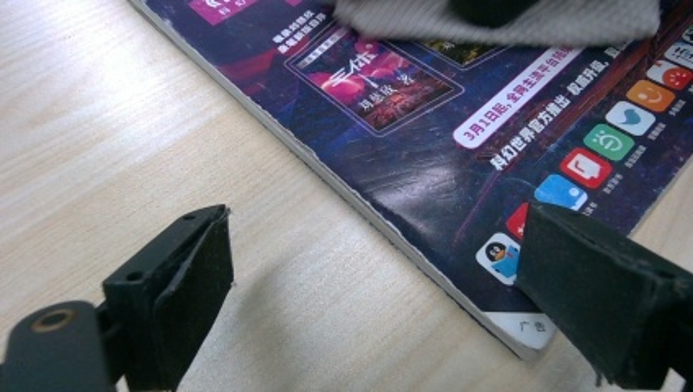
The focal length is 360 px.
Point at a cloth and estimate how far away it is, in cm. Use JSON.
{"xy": [409, 22], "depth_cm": 14.7}
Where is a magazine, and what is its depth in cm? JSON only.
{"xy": [425, 138], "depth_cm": 12.6}
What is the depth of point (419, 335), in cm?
10.1
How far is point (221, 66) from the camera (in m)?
0.15
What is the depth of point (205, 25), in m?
0.16
